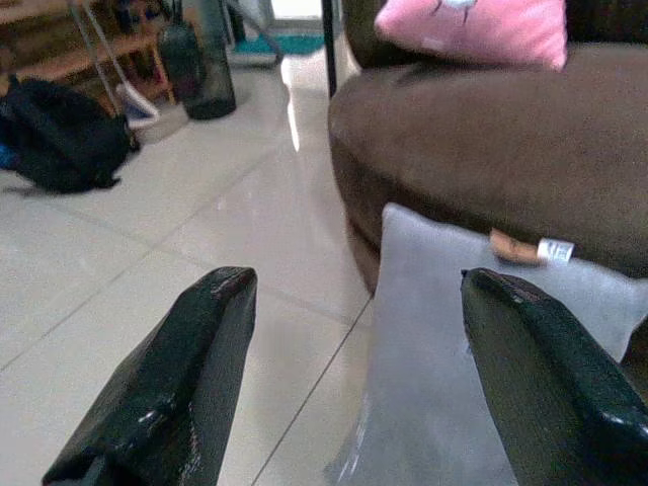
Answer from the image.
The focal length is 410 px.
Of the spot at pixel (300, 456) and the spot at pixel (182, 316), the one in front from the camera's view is the spot at pixel (182, 316).
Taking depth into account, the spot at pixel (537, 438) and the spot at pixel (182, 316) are 64 mm apart.
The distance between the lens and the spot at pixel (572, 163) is 428 mm.
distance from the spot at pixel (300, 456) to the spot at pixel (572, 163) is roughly 541 mm
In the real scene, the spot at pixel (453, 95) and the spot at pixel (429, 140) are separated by 92 mm, point to point.
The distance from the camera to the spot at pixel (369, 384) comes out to 506 mm.
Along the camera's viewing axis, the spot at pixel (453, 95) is 547 mm out.
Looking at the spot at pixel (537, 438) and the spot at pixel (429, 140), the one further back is the spot at pixel (429, 140).
